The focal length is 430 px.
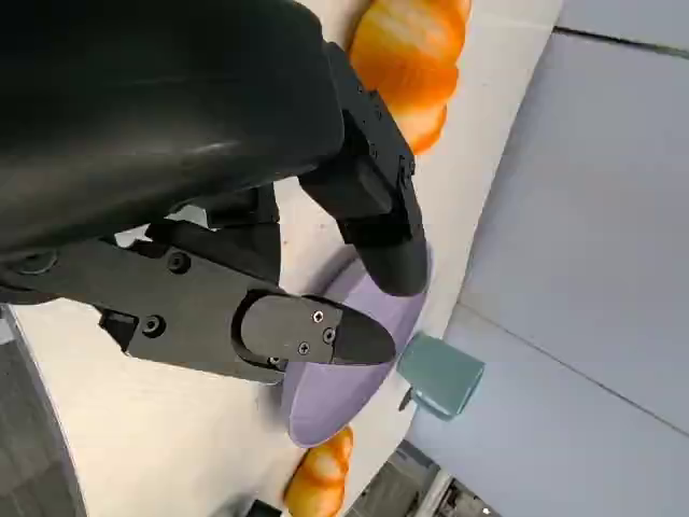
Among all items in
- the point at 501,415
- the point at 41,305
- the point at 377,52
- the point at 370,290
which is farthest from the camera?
the point at 501,415

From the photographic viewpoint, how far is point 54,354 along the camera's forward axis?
0.536ft

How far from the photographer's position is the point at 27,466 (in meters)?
1.031

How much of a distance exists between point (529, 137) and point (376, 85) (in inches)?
14.88

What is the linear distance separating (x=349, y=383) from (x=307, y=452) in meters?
0.088

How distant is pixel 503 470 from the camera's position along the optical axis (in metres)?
0.754

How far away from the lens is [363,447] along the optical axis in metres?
0.626

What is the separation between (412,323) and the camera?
0.439 meters

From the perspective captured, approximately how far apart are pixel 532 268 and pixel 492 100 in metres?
0.256

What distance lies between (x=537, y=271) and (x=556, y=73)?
0.253 meters

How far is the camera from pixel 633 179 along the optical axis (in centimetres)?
46.9

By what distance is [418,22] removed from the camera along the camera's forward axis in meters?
0.210

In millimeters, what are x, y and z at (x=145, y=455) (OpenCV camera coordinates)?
(-112, 107, 230)

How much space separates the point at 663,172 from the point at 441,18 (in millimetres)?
373

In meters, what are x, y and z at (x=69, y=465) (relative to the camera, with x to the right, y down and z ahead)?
(-0.131, 0.096, 0.195)

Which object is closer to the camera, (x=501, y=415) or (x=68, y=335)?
(x=68, y=335)

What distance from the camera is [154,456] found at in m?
0.237

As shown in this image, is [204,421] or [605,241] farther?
[605,241]

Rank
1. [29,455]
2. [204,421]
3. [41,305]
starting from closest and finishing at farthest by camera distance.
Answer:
[41,305] → [204,421] → [29,455]

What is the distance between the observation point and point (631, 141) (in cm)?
45.8

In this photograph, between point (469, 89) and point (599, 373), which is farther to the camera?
point (599, 373)

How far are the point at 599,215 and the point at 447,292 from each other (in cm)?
21.9

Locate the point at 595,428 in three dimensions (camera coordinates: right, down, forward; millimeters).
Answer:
(355, 244, 607)
